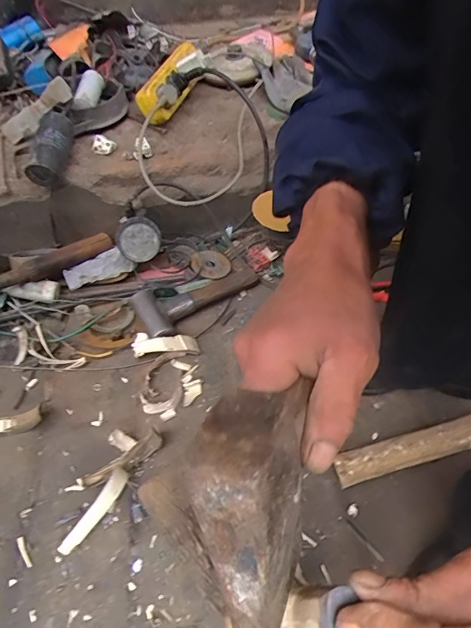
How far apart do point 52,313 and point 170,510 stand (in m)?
0.382

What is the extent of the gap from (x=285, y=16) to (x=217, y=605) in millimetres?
1124

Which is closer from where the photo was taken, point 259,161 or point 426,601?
point 426,601

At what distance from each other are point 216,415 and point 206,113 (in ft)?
2.244

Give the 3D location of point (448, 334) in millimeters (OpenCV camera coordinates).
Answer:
(212, 21, 402)

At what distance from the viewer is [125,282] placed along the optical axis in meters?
0.681

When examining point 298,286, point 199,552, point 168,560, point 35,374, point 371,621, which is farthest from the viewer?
point 35,374

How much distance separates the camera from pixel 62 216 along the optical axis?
69.5 centimetres

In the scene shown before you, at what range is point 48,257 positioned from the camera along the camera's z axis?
0.645 meters

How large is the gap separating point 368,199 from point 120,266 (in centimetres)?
47.7

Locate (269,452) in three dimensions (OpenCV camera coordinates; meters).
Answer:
(0.013, 0.051, 0.150)

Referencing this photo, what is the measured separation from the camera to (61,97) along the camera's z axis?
2.084 feet

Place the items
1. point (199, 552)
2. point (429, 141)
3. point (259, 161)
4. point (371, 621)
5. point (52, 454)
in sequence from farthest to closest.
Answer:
point (259, 161)
point (52, 454)
point (199, 552)
point (429, 141)
point (371, 621)

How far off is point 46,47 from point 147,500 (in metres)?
0.886

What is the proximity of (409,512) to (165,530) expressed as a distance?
0.279 meters

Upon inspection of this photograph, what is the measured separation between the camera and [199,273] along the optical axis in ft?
2.173

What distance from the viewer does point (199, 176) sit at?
2.204 ft

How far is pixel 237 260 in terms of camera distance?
72.2 centimetres

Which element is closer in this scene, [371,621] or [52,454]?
[371,621]

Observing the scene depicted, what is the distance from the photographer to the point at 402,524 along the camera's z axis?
1.513 feet

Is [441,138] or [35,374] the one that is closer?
[441,138]

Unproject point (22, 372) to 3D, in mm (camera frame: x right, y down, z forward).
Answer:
(-310, 85, 589)

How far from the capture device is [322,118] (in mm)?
321
